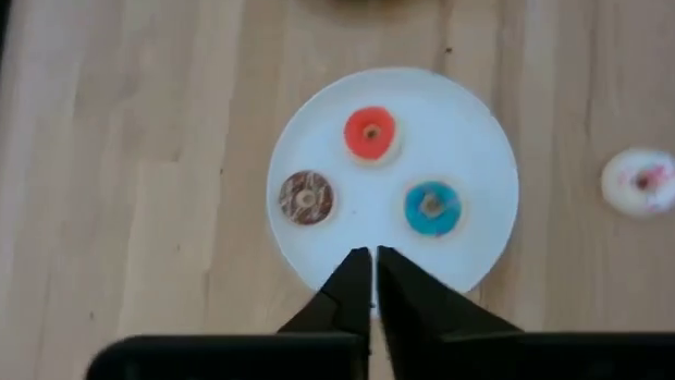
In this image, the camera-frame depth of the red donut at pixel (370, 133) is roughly 29.3 cm.
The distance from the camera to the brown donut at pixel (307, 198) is 29.7 cm.
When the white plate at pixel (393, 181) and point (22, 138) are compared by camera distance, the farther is point (22, 138).
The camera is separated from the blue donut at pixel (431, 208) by 27.9 cm.
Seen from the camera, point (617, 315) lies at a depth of 25.9 cm.
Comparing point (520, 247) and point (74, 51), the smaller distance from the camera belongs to point (520, 247).
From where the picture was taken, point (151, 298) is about 33.7 cm away.
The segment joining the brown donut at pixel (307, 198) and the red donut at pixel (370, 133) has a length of 7.6 cm.
